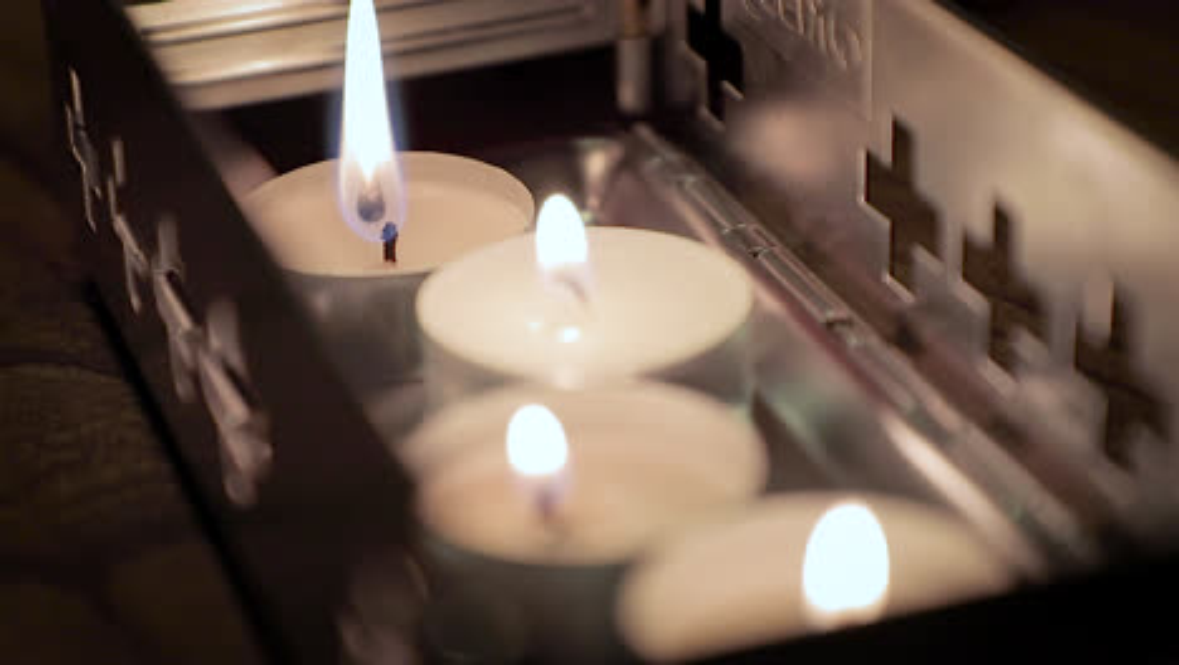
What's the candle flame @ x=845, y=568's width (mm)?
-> 8 millimeters
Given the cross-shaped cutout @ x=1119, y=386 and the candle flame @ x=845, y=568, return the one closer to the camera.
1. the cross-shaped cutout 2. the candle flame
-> 2
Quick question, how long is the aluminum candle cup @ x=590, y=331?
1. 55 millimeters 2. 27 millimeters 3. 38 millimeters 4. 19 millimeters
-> 3
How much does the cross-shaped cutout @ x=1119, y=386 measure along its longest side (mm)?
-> 20 millimeters
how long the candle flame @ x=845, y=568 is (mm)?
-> 12 millimeters
